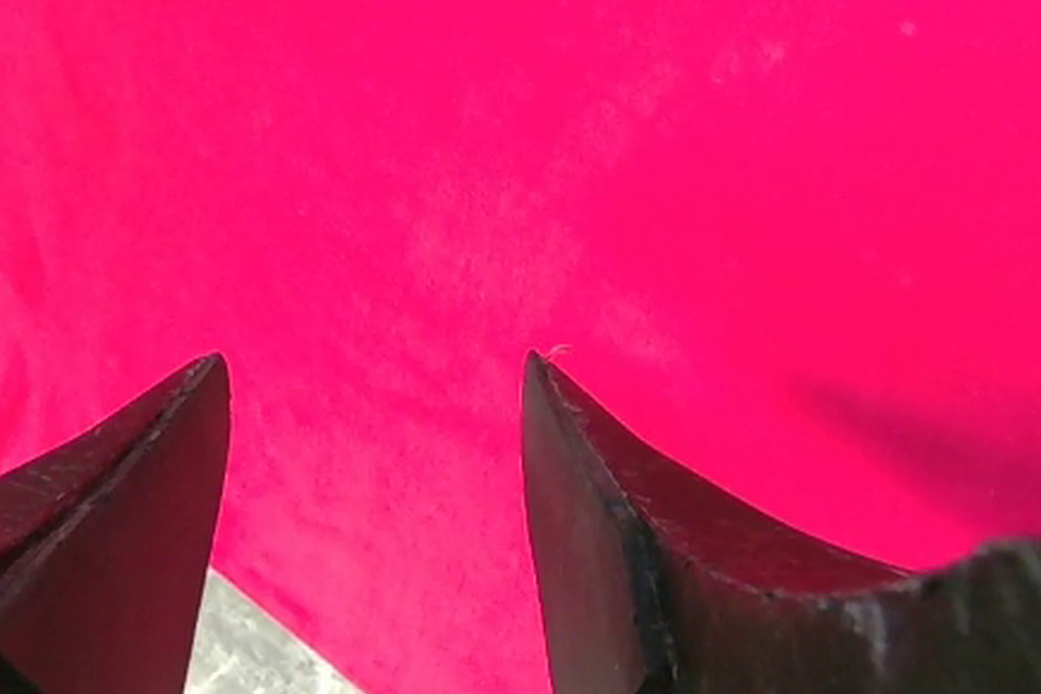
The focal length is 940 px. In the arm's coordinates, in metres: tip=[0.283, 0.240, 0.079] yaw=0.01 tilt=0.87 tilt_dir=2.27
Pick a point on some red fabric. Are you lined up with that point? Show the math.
Red fabric: pixel (685, 41)
Spot straight below the gripper: (568, 292)
Error right in the image ≈ 0.023 m
Error up in the image ≈ 0.052 m
Image right, in the arm's axes = (cos(yaw), sin(yaw)) = (cos(0.01), sin(0.01)) = (1.000, 0.010)
Image up, in the arm's axes = (-sin(yaw), cos(yaw)) = (-0.010, 1.000)
Move = error right * image right + error up * image up = 0.023 * (1.000, 0.010) + 0.052 * (-0.010, 1.000) = (0.022, 0.052) m
Goal = tip + move = (0.283, 0.240) + (0.022, 0.052) = (0.305, 0.292) m
Length of the move = sqrt(0.022^2 + 0.052^2) = 0.056 m
Lined up (within 0.02 m)? 0.056 >= 0.02, so no
